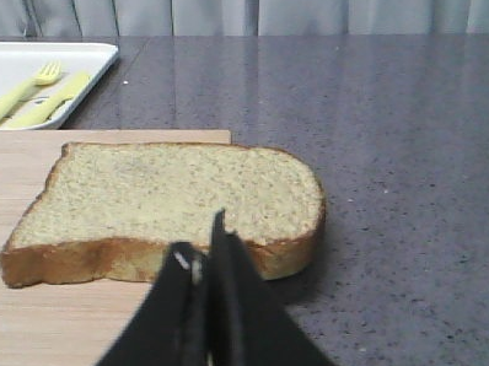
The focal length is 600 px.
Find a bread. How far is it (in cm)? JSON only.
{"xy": [113, 206], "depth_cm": 28.5}
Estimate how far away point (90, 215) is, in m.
0.278
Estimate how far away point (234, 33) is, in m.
0.769
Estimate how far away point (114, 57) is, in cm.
64.0
